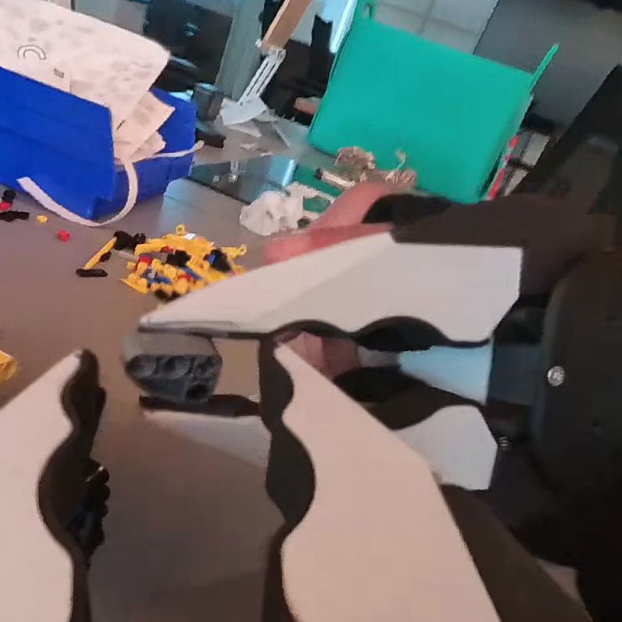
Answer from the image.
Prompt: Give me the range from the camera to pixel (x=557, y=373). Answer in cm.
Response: 19.3 centimetres

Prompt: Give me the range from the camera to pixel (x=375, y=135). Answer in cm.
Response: 149.1 centimetres

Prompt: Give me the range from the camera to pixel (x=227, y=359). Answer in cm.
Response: 44.6 centimetres

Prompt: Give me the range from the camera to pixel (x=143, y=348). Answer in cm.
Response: 13.5 centimetres

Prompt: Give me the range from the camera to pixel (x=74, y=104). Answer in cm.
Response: 55.1 centimetres

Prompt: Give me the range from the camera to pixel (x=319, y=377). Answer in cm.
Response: 12.1 centimetres

